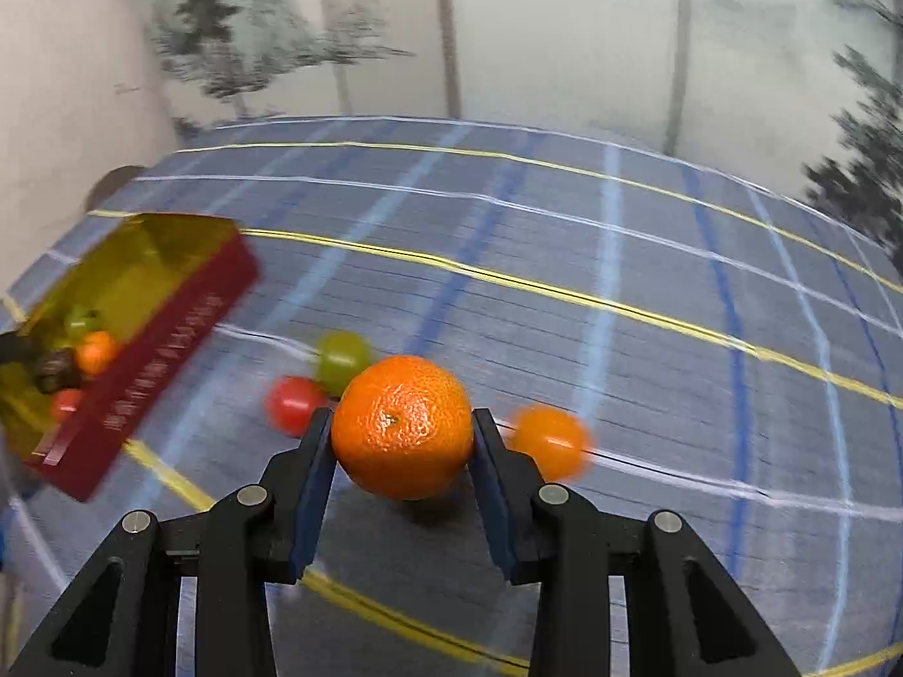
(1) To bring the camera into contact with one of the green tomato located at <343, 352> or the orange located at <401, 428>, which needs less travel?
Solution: The orange.
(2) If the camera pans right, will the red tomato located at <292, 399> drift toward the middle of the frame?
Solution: No.
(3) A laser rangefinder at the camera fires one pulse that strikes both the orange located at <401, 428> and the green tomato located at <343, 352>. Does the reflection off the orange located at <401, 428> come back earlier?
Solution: Yes.
